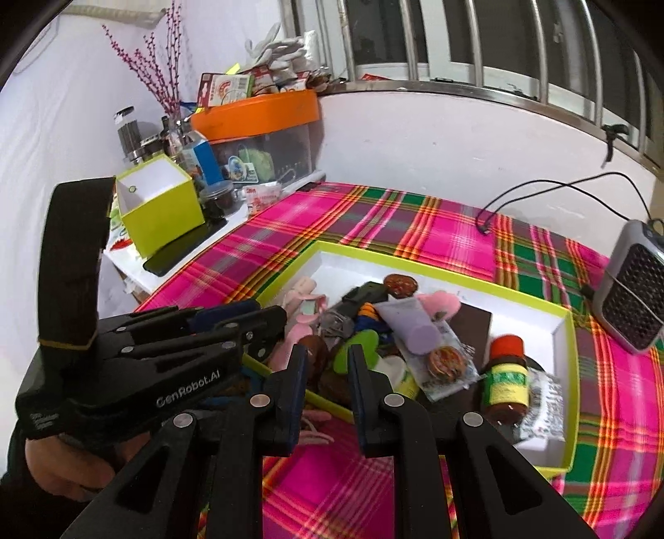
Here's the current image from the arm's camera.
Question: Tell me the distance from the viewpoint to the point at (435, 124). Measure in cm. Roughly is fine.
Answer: 42 centimetres

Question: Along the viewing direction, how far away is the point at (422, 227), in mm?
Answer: 348 millimetres

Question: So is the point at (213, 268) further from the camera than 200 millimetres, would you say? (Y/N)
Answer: Y

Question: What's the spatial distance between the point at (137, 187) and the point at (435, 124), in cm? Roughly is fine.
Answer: 72 centimetres

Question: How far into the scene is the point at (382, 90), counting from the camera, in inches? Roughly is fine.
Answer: 17 inches

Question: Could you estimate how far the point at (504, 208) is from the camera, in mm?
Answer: 442 millimetres

